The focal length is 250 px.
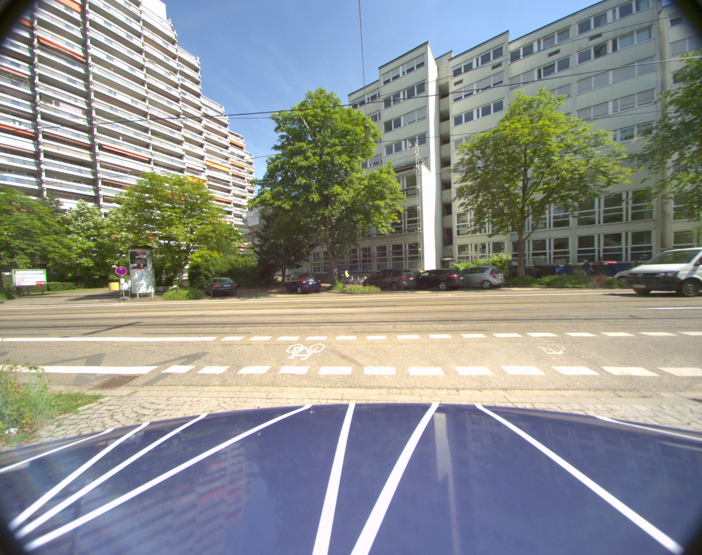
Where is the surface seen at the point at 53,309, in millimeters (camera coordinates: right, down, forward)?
(-18846, 1812, 15559)

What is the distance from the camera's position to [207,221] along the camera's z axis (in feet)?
65.7

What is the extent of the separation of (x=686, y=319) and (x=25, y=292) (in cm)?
5384

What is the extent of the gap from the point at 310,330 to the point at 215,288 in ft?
44.0

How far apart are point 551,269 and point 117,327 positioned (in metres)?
28.1

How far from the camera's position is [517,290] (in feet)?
53.2

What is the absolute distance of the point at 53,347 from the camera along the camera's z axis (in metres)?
6.51

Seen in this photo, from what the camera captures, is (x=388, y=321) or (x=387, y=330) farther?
(x=388, y=321)

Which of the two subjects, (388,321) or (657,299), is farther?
(657,299)

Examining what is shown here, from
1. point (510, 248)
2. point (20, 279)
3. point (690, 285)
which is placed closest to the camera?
point (690, 285)

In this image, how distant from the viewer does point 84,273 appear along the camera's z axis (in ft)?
109

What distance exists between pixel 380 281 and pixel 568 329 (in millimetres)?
12214

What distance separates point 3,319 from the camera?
460 inches

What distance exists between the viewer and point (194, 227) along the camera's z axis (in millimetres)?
20210

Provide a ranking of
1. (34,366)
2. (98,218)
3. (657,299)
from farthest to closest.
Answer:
1. (98,218)
2. (657,299)
3. (34,366)

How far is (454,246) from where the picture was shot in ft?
96.4

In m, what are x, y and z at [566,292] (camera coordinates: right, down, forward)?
(12.43, 0.71, 14.27)

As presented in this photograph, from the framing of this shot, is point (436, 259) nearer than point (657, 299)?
No

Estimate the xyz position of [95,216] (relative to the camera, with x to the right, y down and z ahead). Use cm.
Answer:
(-3467, -858, 3326)

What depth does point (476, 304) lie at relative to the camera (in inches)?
423

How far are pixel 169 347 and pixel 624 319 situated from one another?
485 inches

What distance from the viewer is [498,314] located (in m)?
8.38

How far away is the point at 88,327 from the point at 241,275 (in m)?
15.6
